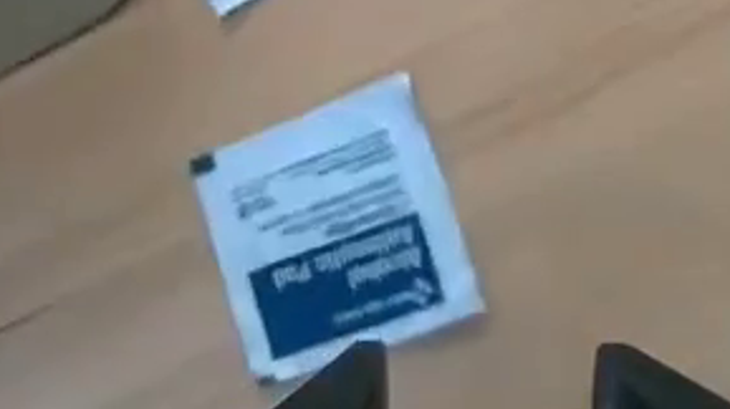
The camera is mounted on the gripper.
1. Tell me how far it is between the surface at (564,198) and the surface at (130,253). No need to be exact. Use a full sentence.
The surface at (564,198) and the surface at (130,253) sit about 9 cm from each other.
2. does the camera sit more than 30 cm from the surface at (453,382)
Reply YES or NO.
NO
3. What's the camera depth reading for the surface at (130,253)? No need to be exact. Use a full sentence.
The image puts the surface at (130,253) at a depth of 17 cm.
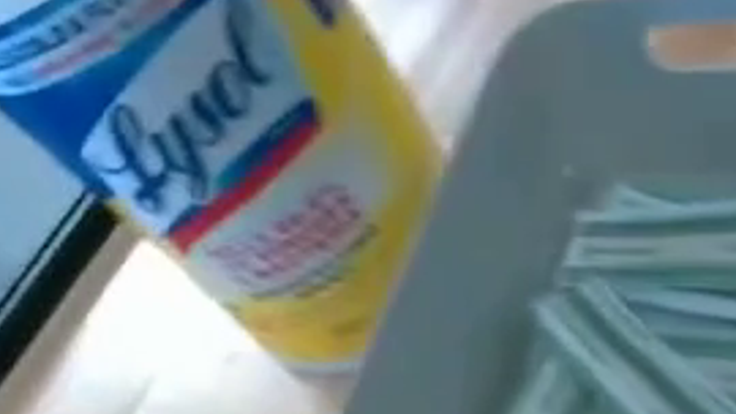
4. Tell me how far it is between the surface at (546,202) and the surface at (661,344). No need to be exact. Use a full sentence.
The surface at (546,202) and the surface at (661,344) sit about 6 cm from each other.
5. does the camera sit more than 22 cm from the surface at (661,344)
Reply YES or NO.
YES
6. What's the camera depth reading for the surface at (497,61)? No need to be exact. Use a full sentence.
The image puts the surface at (497,61) at a depth of 29 cm.
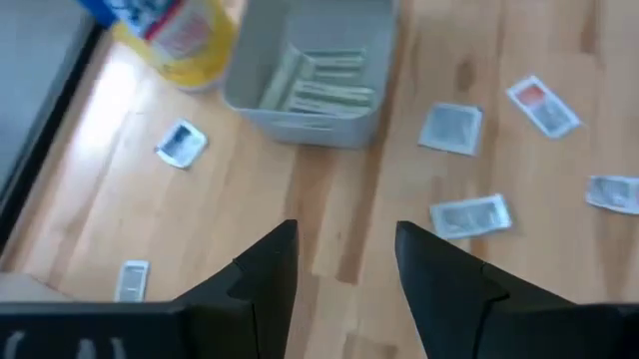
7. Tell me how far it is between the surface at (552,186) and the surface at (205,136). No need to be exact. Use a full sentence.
The surface at (552,186) and the surface at (205,136) sit about 35 cm from each other.
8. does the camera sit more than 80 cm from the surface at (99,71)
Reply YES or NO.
NO
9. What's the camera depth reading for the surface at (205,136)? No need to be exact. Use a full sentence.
The image puts the surface at (205,136) at a depth of 36 cm.
